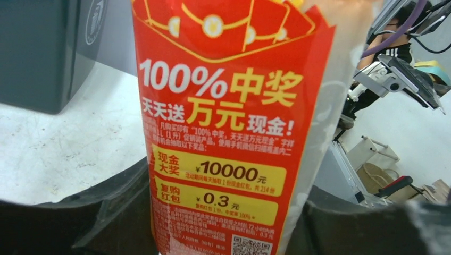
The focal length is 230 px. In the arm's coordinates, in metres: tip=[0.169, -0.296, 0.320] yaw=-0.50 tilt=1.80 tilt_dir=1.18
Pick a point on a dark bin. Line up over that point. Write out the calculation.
Dark bin: pixel (50, 28)
Where the gripper would land: below the image
Error right in the image ≈ -0.255 m
Error up in the image ≈ 0.271 m
Image right, in the arm's axes = (cos(yaw), sin(yaw)) = (cos(-0.50), sin(-0.50)) = (0.878, -0.479)
Image up, in the arm's axes = (-sin(yaw), cos(yaw)) = (0.479, 0.878)
Move = error right × image right + error up × image up = -0.255 × (0.878, -0.479) + 0.271 × (0.479, 0.878) = (-0.094, 0.360) m
New position = tip + move = (0.169, -0.296) + (-0.094, 0.360) = (0.075, 0.064) m
Length of the move = √((-0.094)² + 0.360²) = 0.372 m
Lined up before moving (within 0.02 m)? 0.372 ≥ 0.02, so no
